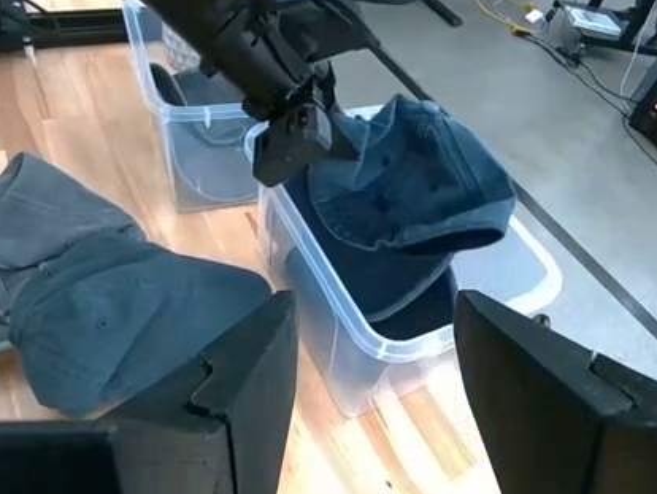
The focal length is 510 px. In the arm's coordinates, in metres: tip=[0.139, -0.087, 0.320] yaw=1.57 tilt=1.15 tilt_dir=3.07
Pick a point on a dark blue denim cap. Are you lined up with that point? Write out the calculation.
Dark blue denim cap: pixel (414, 181)
Going straight down, the gripper lands: below the image
Offset right in the image ≈ 0.091 m
Offset up in the image ≈ 0.283 m
Image right, in the arm's axes = (cos(yaw), sin(yaw)) = (cos(1.57), sin(1.57)) = (0.001, 1.000)
Image up, in the arm's axes = (-sin(yaw), cos(yaw)) = (-1.000, 0.001)
Move = offset right * image right + offset up * image up = 0.091 * (0.001, 1.000) + 0.283 * (-1.000, 0.001) = (-0.283, 0.091) m
New position = tip + move = (0.139, -0.087) + (-0.283, 0.091) = (-0.144, 0.004) m
Distance to move = sqrt((-0.283)^2 + 0.091^2) = 0.297 m
Lined up (within 0.02 m)? 0.297 >= 0.02, so no
